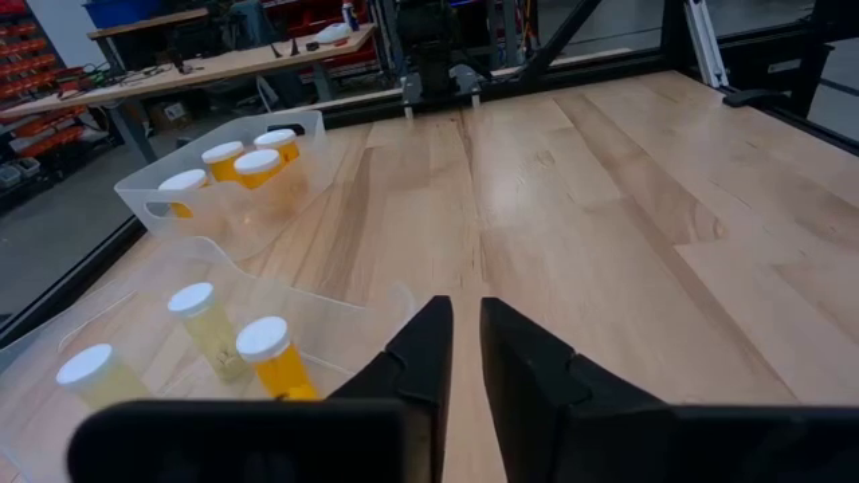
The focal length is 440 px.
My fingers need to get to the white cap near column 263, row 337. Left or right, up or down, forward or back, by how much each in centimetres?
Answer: Move the gripper 9.6cm left, 6.3cm down and 9.4cm forward.
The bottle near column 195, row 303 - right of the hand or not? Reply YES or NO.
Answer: NO.
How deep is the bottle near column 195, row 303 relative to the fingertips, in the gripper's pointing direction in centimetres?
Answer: Something like 13.3cm.
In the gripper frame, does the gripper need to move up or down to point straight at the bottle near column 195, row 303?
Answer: To aim directly at the bottle near column 195, row 303, the end effector must shift, in its own frame, down.
